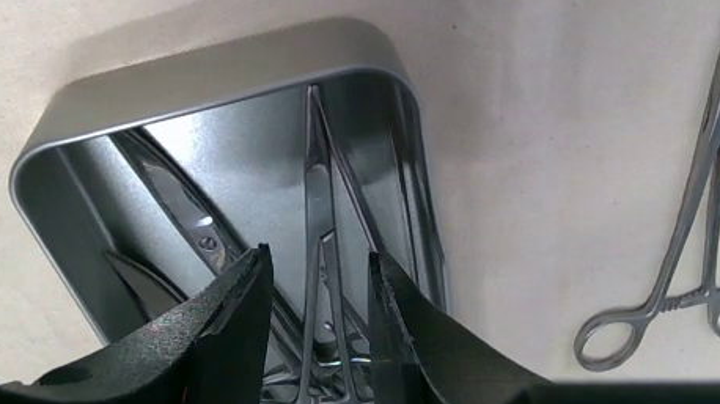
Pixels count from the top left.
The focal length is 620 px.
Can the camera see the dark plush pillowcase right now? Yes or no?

no

